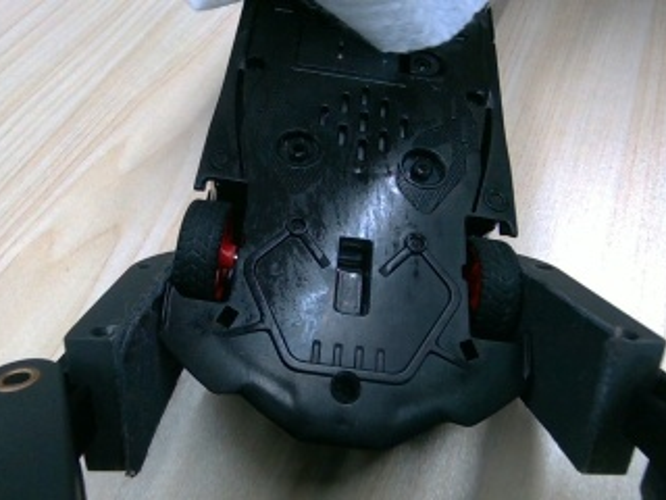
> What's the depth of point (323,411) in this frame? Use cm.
Estimated at 7 cm.
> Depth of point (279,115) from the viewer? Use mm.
That's 89 mm.
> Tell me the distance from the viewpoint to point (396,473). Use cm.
Estimated at 10 cm.
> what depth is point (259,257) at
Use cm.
Estimated at 8 cm.
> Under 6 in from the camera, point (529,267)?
yes
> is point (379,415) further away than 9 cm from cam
no
